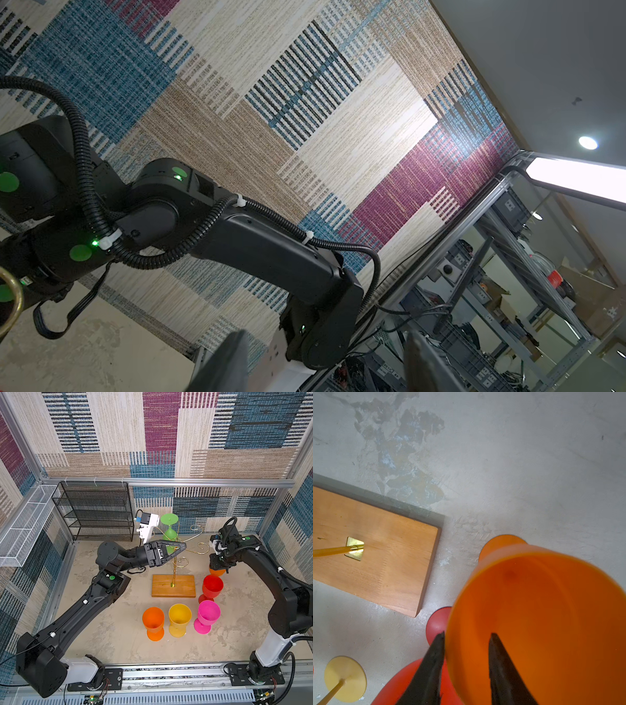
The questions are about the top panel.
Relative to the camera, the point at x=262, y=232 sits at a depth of 30.5 cm.
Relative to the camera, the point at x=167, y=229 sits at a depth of 25.7 cm.
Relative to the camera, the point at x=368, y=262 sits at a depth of 77.9 cm.
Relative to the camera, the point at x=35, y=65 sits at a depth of 57.0 cm.
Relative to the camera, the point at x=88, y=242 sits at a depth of 25.8 cm.
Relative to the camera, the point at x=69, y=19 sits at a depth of 55.7 cm.
